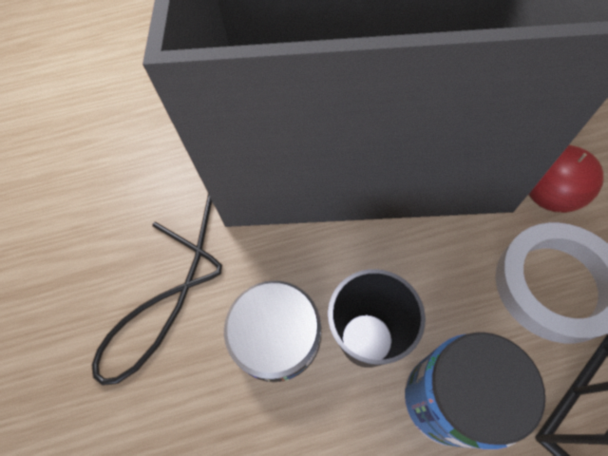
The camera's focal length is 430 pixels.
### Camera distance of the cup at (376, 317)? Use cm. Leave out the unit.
39.3

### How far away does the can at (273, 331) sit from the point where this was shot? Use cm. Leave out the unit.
36.4

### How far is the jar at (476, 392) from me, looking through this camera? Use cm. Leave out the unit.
26.1

